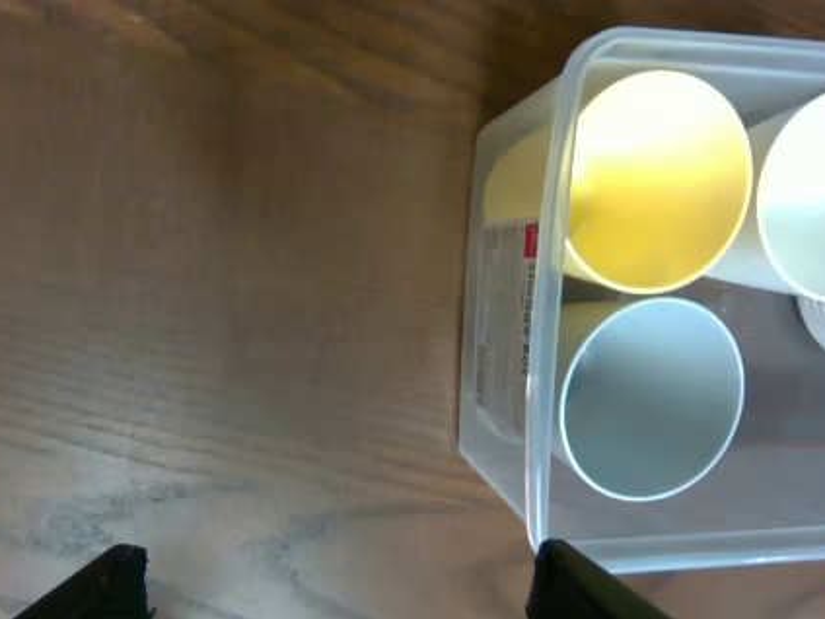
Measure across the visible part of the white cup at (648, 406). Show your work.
Real span ≈ 7.7 cm
Opposite edges: (644, 501), (654, 299)
Span in pixels = √((654 - 644)² + (501 - 299)²) = 202 px
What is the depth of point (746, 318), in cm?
33.8
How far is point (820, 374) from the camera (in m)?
0.353
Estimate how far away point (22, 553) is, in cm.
28.3
